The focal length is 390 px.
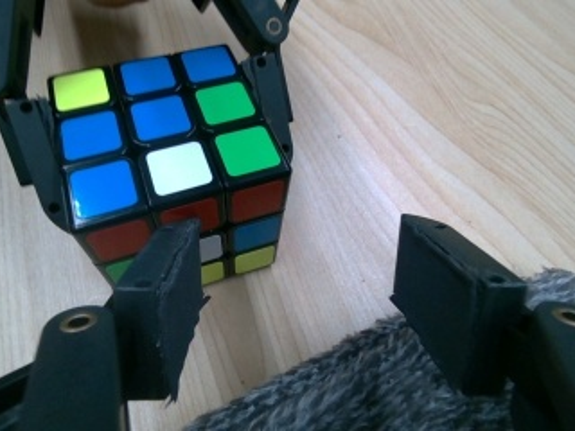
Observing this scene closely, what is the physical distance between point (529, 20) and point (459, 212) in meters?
0.165

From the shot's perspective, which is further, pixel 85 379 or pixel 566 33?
pixel 566 33

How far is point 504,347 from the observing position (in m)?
0.070

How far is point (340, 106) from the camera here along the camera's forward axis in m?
0.197

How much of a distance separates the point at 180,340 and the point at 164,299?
0.046ft

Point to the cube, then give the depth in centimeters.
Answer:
(164, 146), 8.6 centimeters

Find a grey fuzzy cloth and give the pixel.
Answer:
(389, 378)

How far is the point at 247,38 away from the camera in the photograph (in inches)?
4.80

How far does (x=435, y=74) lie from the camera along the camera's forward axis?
21.7 centimetres

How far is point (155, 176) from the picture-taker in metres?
0.082

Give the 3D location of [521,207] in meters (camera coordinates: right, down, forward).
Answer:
(0.103, -0.004, 0.178)

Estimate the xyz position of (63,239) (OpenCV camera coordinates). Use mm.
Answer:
(-86, 9, 144)

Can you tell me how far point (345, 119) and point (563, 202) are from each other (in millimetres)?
105

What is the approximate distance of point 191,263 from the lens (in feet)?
0.256

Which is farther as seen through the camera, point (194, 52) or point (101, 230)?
point (194, 52)

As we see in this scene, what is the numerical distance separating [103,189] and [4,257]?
0.301 ft

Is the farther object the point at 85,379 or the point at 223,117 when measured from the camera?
the point at 223,117

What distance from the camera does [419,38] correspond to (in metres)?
0.232

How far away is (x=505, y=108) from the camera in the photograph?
21.0cm
